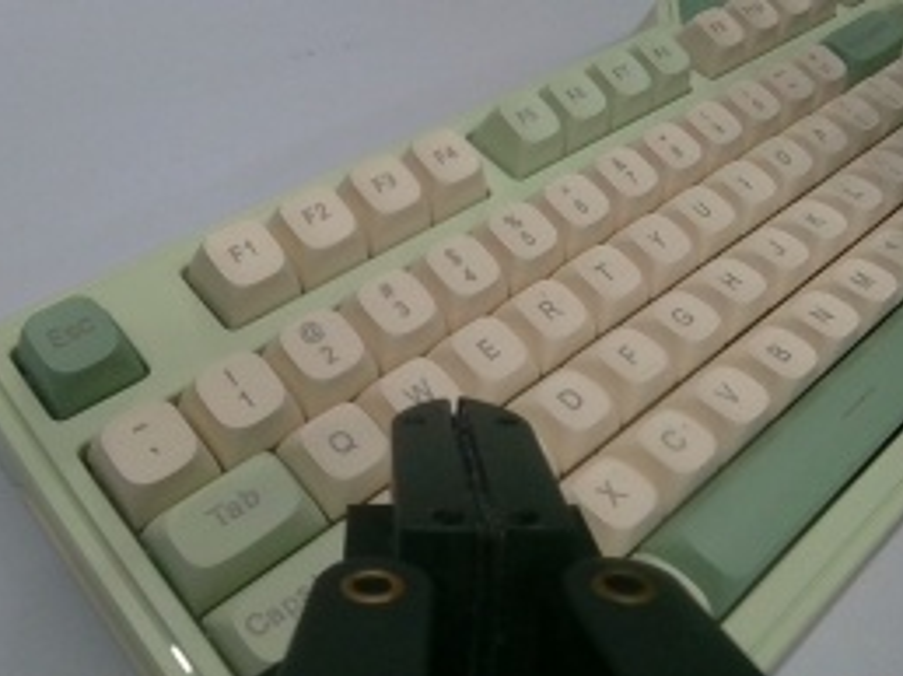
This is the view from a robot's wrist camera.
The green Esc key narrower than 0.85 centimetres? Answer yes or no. no
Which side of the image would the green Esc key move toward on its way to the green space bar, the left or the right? right
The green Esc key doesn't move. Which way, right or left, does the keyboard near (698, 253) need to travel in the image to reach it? left
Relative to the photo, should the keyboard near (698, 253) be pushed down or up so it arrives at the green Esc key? down
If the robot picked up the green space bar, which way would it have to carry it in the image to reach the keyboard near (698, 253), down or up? up
